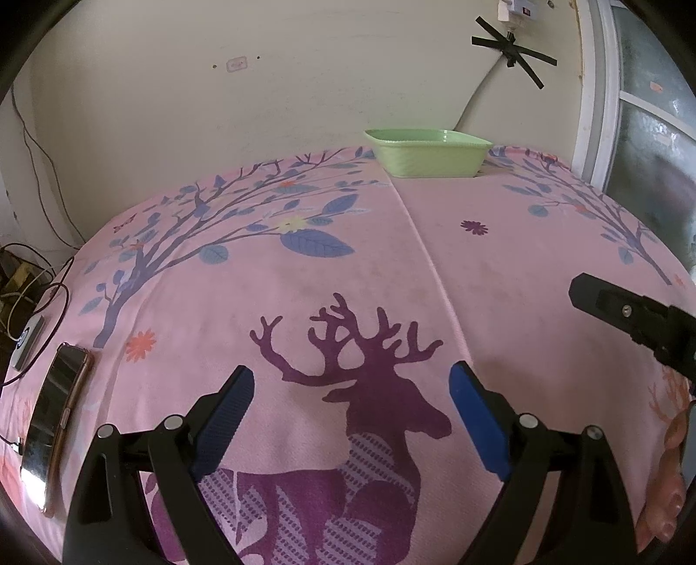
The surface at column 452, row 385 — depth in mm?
Maybe 105 mm.
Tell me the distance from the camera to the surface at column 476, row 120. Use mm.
Looks like 399 mm.
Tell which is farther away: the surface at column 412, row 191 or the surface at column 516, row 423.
My answer is the surface at column 412, row 191.
